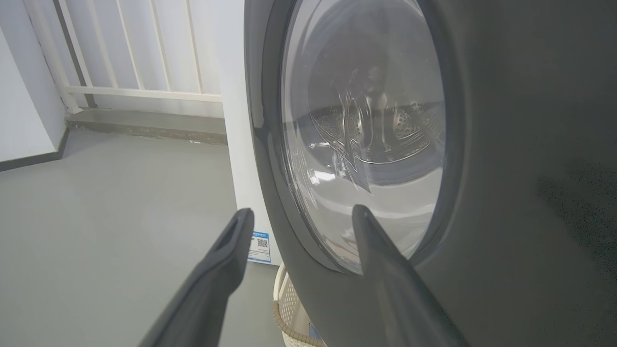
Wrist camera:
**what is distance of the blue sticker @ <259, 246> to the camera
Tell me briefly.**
Its depth is about 0.611 m.

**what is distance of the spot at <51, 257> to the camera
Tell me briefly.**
Its depth is about 0.653 m.

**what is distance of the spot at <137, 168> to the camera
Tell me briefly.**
Its depth is about 1.086 m.

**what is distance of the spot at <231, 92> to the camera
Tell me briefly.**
Its depth is about 0.434 m.

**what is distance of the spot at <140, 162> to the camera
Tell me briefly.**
Its depth is about 1.129 m.

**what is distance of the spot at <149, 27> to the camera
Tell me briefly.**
Its depth is about 1.129 m.

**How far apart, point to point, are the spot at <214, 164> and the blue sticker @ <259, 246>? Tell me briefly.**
Just about 0.653 m.

